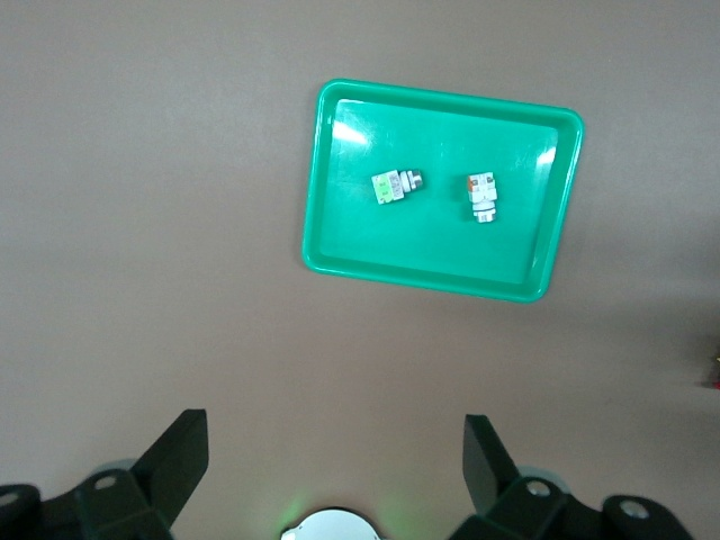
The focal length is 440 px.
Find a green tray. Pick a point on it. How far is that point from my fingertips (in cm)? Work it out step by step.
Where the fingertips would meet: pixel (336, 439), depth ~ 16.4 cm
Green tray: pixel (419, 241), depth ~ 60.8 cm
Forward = object depth - fingertip depth = 60.8 - 16.4 = 44.4 cm
Right of the fingertips ~ 8.8 cm
Down from the fingertips ~ -10.9 cm
Straight-line distance = sqrt(forward**2 + right**2 + down**2) = sqrt(44.4**2 + 8.8**2 + (-10.9)**2) = 46.6 cm
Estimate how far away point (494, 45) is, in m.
0.543
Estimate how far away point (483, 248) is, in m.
0.604
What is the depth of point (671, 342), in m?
0.621
